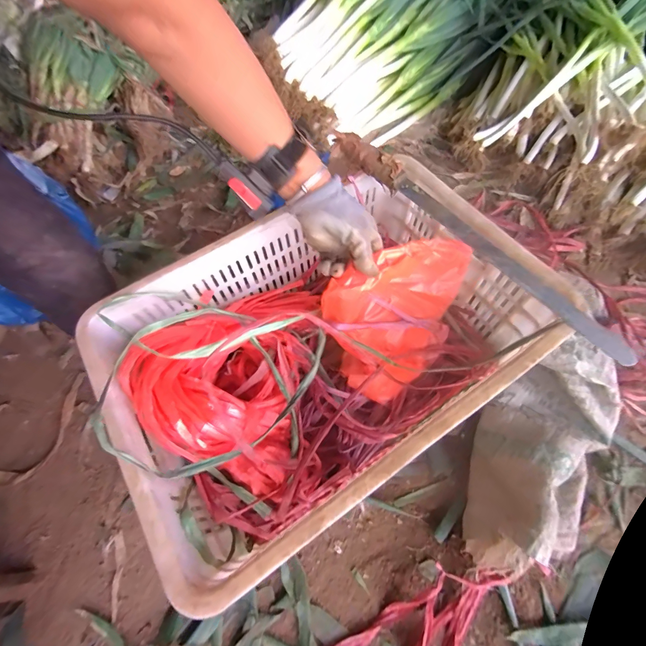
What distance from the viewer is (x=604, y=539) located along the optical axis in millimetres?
517

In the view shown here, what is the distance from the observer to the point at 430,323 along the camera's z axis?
48.8 cm

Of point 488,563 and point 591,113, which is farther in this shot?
point 591,113

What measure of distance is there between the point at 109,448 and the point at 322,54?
1282 millimetres

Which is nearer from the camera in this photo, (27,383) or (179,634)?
(179,634)

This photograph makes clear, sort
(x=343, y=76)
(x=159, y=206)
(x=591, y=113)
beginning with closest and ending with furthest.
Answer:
(x=591, y=113) < (x=159, y=206) < (x=343, y=76)

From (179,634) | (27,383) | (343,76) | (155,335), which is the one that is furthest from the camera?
(343,76)

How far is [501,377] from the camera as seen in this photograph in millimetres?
351

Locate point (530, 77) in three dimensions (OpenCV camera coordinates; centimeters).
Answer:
(52.2, -61.6, 82.2)

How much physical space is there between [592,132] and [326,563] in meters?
1.037

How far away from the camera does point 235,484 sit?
414 millimetres

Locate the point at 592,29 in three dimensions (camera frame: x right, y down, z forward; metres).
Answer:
(0.622, -0.678, 0.755)

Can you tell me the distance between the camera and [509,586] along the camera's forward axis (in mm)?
488

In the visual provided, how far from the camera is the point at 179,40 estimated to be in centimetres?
25.0

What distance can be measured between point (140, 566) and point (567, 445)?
690 mm

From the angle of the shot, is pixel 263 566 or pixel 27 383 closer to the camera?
pixel 263 566

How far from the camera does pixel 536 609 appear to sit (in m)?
0.480

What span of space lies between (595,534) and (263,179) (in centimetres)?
71.9

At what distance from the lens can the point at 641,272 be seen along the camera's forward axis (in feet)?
2.299

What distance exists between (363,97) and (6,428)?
4.264 ft

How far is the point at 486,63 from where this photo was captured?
1.011m

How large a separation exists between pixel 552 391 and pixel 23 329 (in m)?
1.087

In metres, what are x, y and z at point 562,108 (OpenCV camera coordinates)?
(0.582, -0.523, 0.796)
